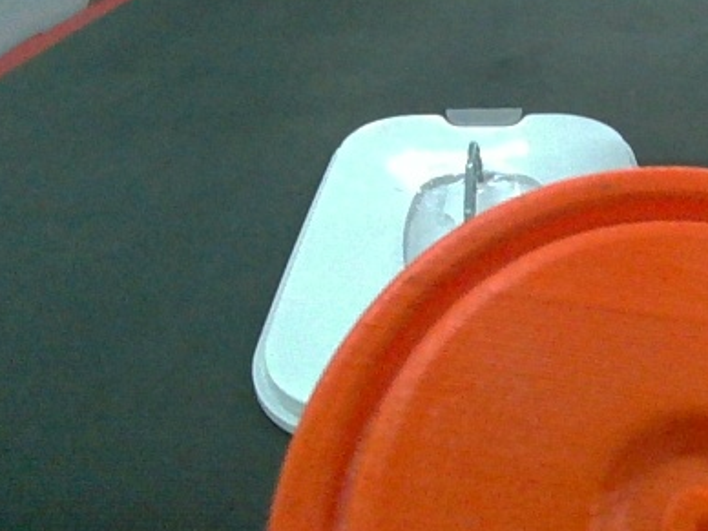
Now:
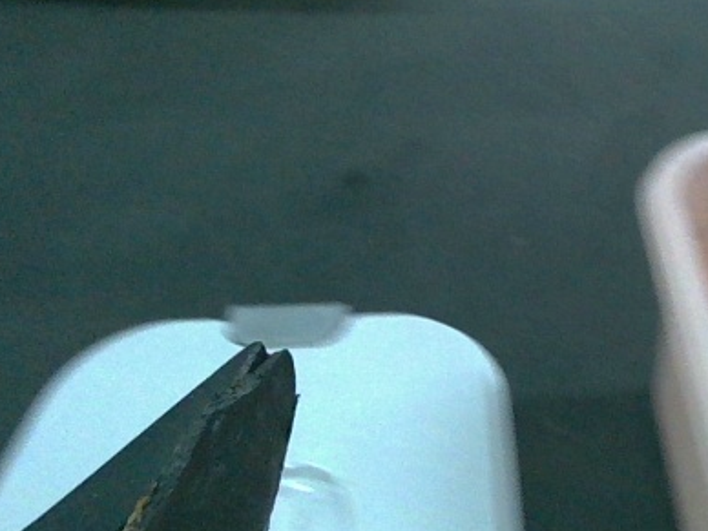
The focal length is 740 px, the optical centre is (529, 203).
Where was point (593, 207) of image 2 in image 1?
[683, 77]
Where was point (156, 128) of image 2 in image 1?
[353, 39]
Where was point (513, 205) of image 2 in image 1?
[624, 76]
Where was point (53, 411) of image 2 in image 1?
[347, 153]
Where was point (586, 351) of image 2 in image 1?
[686, 141]
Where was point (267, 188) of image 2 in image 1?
[444, 67]
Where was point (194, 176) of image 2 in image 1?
[390, 61]
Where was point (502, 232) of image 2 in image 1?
[618, 89]
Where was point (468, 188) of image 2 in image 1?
[589, 68]
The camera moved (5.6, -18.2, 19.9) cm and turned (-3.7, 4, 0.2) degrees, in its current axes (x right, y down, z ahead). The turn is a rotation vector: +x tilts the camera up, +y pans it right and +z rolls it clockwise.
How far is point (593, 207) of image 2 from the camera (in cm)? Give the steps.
In image 1: (683, 77)
Lens distortion: small
Without the rotation = (683, 77) rotated by (3.7, -4, -0.2) degrees = (631, 29)
Disparity in y = 29 − 207 = -178 px
Pixels from centre = 29 − 203 = -174 px
Depth = (focal length × move down − pixels from centre × move ahead) / disparity = (740 × (-18.2) − (-174) × 19.9) / (-178) = (-13468 − (-3462.6)) / (-178) = -10005.4 / (-178) = 56.2 cm
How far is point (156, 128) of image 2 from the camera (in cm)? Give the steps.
In image 1: (353, 39)
Lens distortion: small
Without the rotation = (353, 39) rotated by (3.7, -4, -0.2) degrees = (293, -15)
Disparity in y = -15 − 128 = -143 px
Pixels from centre = -15 − 203 = -218 px
Depth = (focal length × move down − pixels from centre × move ahead) / disparity = (740 × (-18.2) − (-218) × 19.9) / (-143) = (-13468 − (-4338.2)) / (-143) = -9129.8 / (-143) = 63.8 cm
